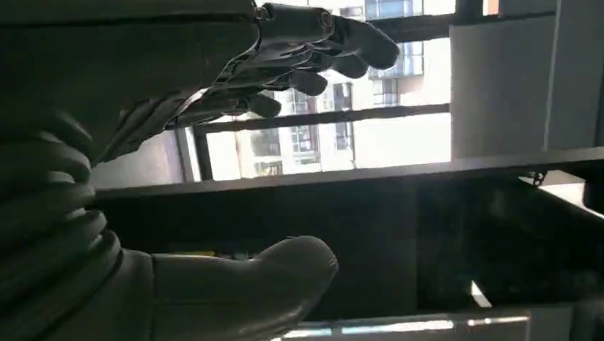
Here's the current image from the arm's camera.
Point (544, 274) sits 11.9 in from the camera.
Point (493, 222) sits 11.3 in from the camera.
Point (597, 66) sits 72.5 in from the camera.
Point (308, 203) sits 10.7 in from the camera.
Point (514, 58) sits 74.7 in from the camera.
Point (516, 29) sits 73.1 in from the camera.
